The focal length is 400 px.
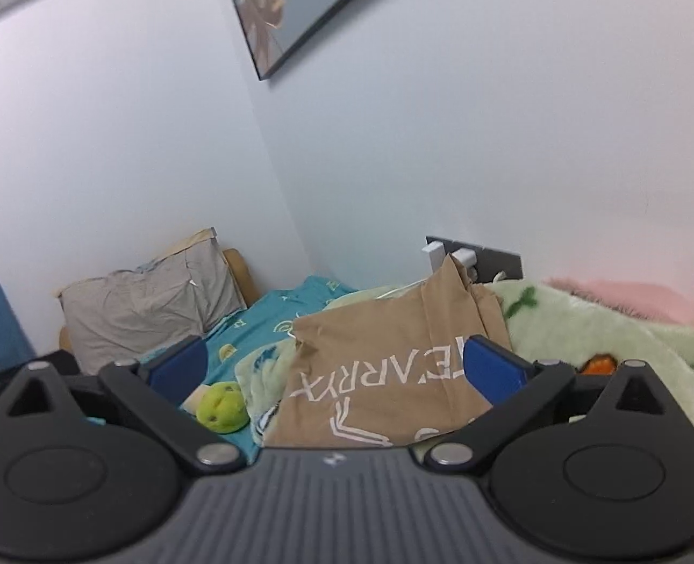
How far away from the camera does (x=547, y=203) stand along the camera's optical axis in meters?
0.485

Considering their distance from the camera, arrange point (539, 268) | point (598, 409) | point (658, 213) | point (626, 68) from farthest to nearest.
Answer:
1. point (539, 268)
2. point (658, 213)
3. point (626, 68)
4. point (598, 409)

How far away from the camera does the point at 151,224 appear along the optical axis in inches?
55.30

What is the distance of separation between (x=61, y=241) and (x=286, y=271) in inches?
37.48

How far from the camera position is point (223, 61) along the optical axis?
1372 mm

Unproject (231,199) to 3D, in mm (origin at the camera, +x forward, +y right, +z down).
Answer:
(1512, -456, -322)

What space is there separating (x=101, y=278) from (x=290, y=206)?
31.54 inches

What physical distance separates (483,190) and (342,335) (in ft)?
1.049

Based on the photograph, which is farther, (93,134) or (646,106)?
(93,134)

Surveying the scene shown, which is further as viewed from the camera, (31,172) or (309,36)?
(31,172)

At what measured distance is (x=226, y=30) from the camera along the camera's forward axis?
52.82 inches

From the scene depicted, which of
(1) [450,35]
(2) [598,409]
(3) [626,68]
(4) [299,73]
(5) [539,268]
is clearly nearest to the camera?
(2) [598,409]

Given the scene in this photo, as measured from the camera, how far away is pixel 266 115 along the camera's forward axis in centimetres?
134.2

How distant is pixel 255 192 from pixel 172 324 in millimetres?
618

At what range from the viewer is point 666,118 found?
0.900 feet

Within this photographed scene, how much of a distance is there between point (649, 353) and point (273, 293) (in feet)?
4.272

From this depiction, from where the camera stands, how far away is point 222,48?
1.357 m

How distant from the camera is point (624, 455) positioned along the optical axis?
50 millimetres

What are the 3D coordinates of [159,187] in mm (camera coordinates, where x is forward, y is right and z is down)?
(1388, -724, -352)

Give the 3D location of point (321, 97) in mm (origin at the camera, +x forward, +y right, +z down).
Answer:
(912, -63, -456)

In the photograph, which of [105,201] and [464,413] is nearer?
[464,413]

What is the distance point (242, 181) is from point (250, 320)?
57.3cm

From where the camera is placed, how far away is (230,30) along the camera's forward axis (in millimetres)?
1303
